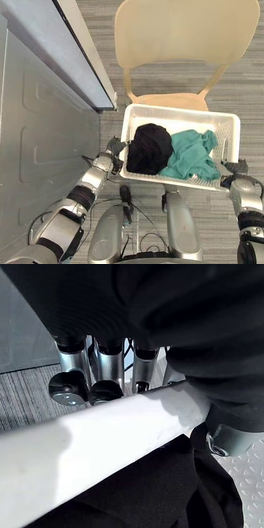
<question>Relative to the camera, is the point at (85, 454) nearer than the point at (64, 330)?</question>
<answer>yes</answer>
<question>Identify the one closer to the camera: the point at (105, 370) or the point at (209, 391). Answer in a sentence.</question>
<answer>The nearer one is the point at (209, 391).</answer>
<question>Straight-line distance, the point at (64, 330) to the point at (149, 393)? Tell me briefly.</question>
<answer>Estimated: 48 mm.</answer>
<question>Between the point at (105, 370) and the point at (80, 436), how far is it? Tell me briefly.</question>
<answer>Approximately 88 mm.</answer>
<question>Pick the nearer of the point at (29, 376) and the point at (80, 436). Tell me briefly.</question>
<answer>The point at (80, 436).</answer>
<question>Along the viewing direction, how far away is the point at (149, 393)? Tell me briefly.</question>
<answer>Roughly 82 mm from the viewpoint.</answer>
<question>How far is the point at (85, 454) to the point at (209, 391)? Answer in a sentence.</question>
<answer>They're about 50 mm apart.</answer>
